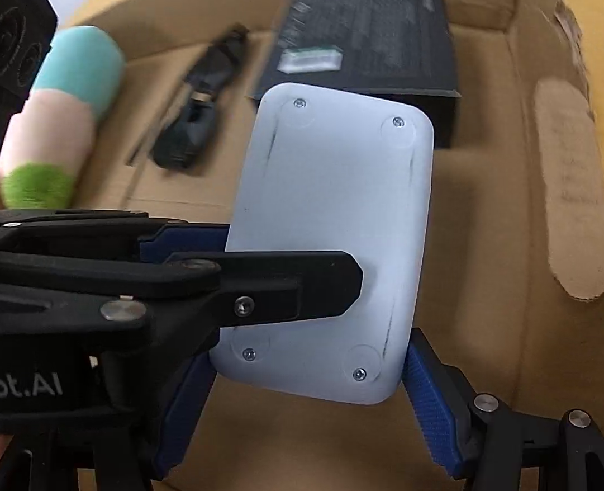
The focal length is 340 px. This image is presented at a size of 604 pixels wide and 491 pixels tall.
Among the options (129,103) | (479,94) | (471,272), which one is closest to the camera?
(471,272)

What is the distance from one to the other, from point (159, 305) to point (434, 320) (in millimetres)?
126

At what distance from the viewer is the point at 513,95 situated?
0.173 m

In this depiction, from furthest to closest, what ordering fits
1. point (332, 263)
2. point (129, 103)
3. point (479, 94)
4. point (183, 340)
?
1. point (129, 103)
2. point (479, 94)
3. point (332, 263)
4. point (183, 340)

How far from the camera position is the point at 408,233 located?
103mm

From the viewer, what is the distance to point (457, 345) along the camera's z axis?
0.140 m

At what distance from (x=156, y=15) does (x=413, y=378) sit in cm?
35.7

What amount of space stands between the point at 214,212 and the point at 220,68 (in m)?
0.123

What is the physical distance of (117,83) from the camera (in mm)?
269

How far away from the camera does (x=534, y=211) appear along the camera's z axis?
0.482 ft

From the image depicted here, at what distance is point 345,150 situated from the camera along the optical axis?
0.346 ft

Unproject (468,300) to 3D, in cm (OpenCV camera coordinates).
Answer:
(7.8, 2.6, 14.7)

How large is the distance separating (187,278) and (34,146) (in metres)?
0.242

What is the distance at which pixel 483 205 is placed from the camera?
6.26 inches

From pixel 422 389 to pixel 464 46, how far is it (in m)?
0.227

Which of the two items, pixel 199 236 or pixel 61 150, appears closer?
pixel 199 236

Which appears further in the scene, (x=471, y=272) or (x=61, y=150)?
(x=61, y=150)

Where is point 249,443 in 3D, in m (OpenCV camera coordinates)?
(-0.026, 0.097, 0.148)

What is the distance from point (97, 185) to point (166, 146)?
8.7cm

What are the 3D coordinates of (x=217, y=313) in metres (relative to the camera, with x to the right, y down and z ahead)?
(-0.018, 0.014, 0.071)

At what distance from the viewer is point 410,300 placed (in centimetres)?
10.2

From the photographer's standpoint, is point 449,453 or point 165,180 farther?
point 165,180

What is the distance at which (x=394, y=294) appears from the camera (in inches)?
4.00
